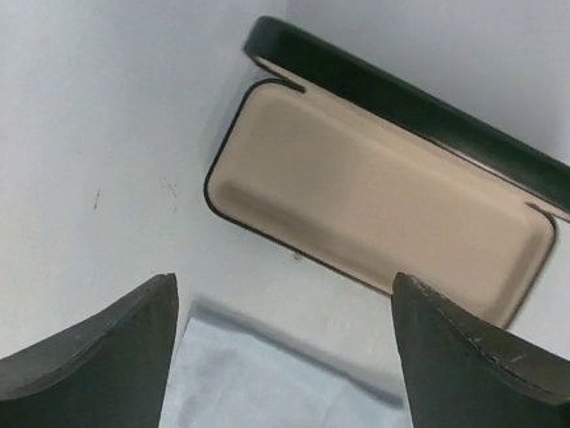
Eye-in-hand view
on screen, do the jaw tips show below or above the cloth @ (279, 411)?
The jaw tips appear above the cloth @ (279, 411) in the photo.
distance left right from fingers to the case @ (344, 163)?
29 mm to the right, approximately.
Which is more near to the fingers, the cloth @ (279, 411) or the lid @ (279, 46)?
It would be the lid.
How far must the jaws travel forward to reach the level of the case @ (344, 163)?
104 mm forward.
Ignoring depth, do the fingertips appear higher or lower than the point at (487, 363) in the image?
In the image, the fingertips appear higher than the point at (487, 363).
